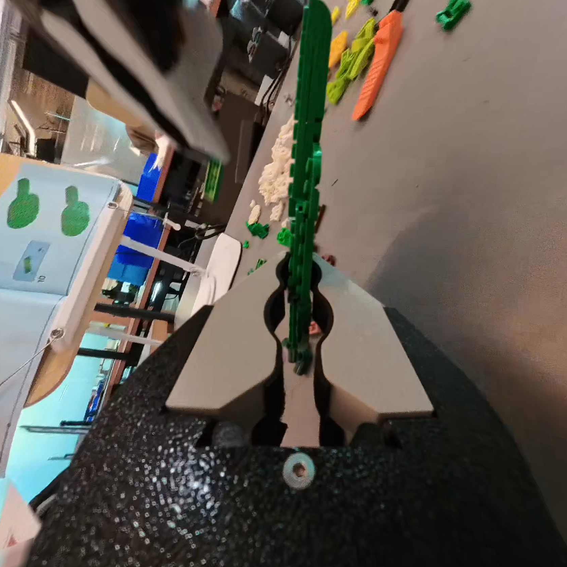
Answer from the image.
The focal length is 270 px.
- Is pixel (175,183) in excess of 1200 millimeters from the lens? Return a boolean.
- true
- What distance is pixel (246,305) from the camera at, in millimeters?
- 96 millimeters
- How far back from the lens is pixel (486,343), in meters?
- 0.096 meters
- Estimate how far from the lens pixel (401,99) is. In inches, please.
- 6.8 inches
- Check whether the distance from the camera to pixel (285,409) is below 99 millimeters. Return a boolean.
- false
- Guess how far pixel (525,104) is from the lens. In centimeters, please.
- 10.5 centimeters
